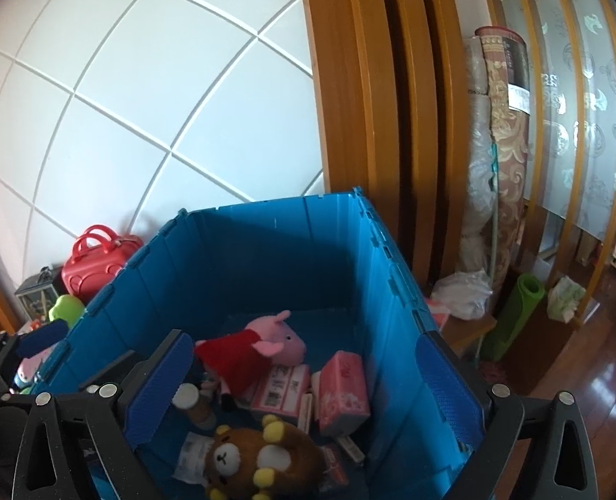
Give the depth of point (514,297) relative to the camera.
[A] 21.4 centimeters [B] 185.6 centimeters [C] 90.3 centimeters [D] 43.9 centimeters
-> C
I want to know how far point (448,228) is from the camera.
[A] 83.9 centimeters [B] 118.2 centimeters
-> A
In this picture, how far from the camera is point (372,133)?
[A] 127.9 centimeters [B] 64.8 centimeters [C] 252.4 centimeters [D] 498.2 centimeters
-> B
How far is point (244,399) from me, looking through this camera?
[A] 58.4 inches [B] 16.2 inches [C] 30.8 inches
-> B
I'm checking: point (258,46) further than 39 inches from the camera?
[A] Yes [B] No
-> B
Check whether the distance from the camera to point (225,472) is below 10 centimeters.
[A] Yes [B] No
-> B
